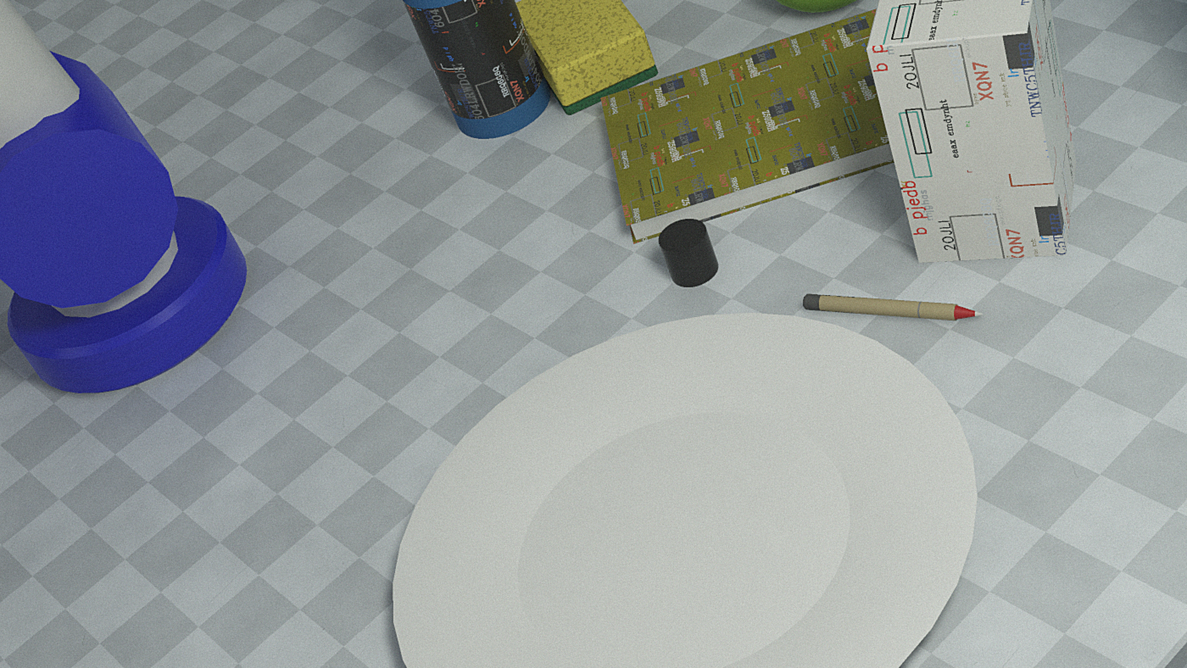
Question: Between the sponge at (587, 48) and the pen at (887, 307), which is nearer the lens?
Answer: The pen.

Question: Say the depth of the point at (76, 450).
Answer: ~972 mm.

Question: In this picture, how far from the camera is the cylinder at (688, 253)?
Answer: ~902 mm.

